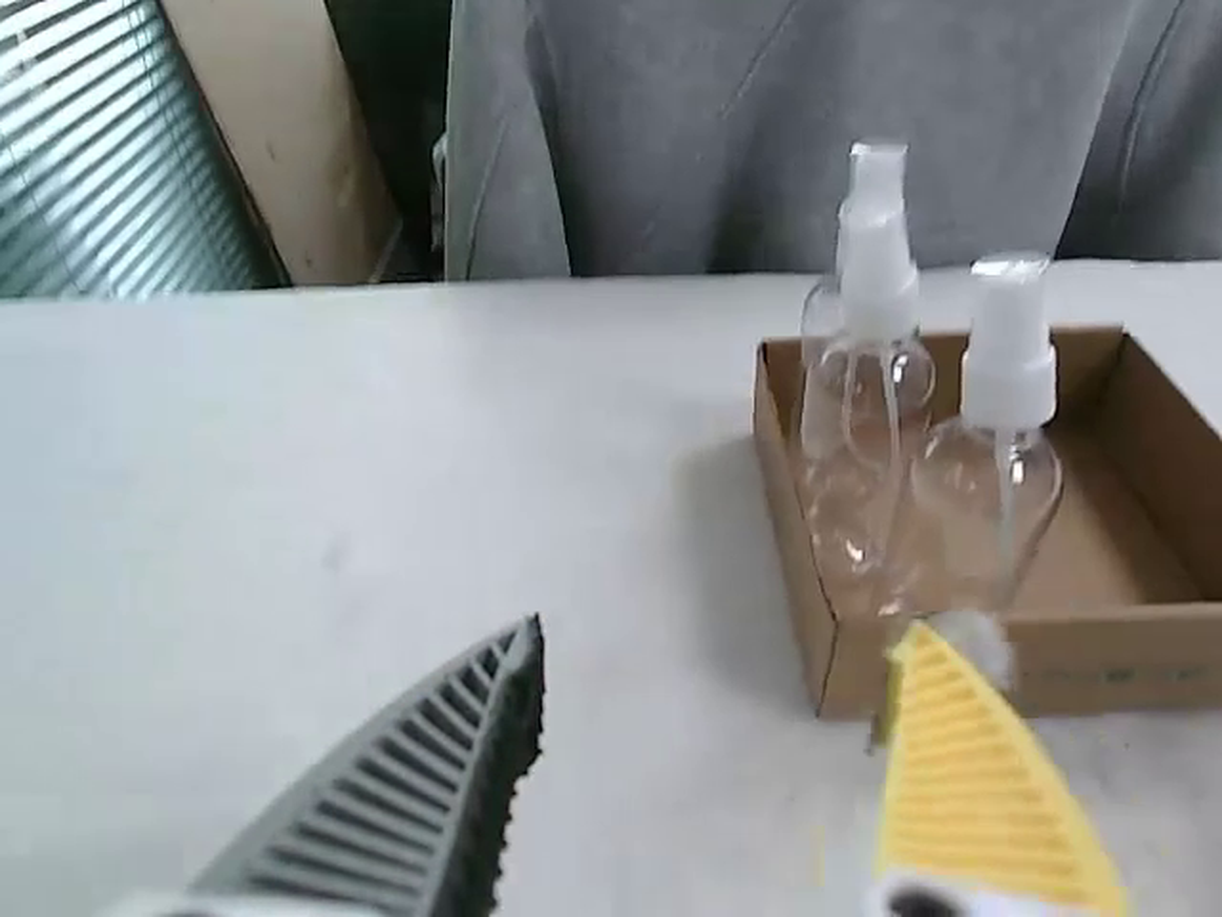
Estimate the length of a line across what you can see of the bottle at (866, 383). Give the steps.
Physical size ≈ 15.0 cm
Endpoints: (859, 579), (876, 145)
Apparent size = √((876 − 859)² + (579 − 145)²) = 434 px
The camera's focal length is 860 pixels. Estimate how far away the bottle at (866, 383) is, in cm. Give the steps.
Depth = focal length × physical size / apparent size = 860 × 15.0 / 434 = 29.7 cm
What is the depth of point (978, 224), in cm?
49.9
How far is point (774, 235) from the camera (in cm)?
53.0
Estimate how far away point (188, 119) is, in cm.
112.7
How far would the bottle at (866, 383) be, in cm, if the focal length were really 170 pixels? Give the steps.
Depth = focal length × physical size / apparent size = 170 × 15.0 / 434 = 5.9 cm
